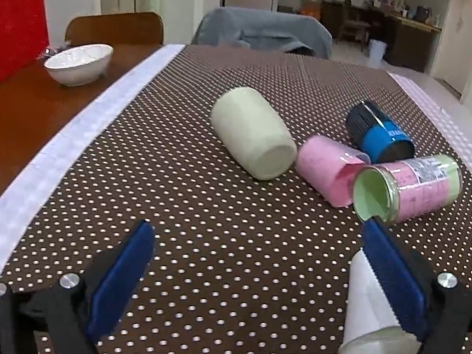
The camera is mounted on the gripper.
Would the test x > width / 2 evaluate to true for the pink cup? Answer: yes
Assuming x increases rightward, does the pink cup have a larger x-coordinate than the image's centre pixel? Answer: yes
